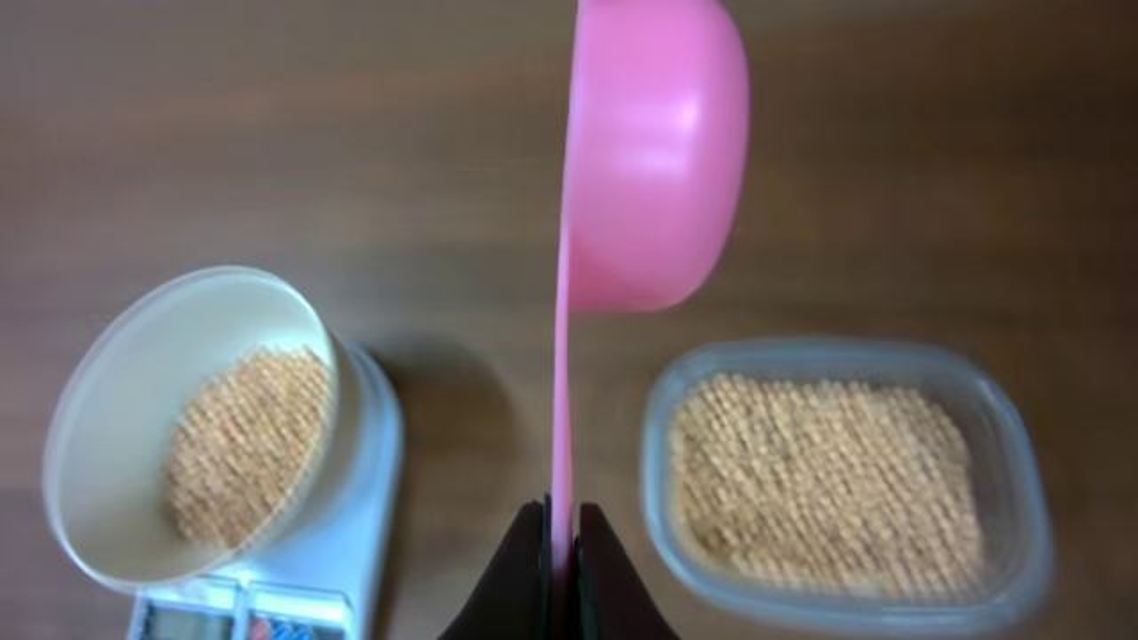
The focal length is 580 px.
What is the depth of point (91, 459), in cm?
32.0
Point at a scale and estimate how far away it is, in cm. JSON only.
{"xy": [294, 594], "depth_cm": 33.3}
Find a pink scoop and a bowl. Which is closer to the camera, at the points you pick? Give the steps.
Pink scoop: pixel (658, 109), depth ≈ 10.1 cm
Bowl: pixel (918, 367), depth ≈ 26.4 cm
Depths: 10.1 < 26.4
Closer to the camera: pink scoop
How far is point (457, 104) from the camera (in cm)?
48.5
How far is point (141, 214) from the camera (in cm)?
51.6
